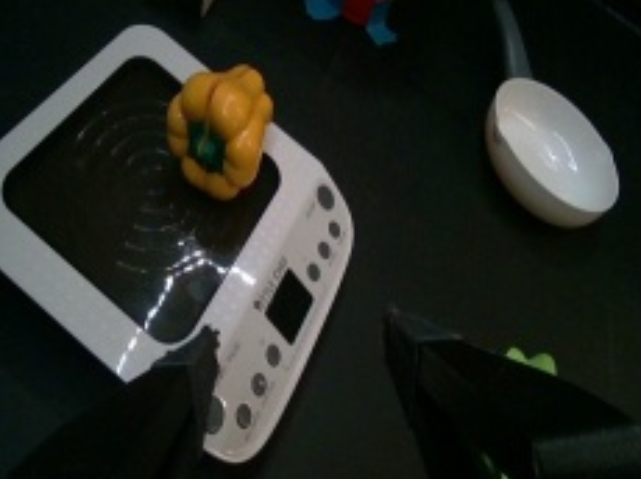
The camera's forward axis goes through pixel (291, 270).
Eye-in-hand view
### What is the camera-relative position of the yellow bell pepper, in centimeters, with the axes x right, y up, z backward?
-3.7, 5.5, -21.7

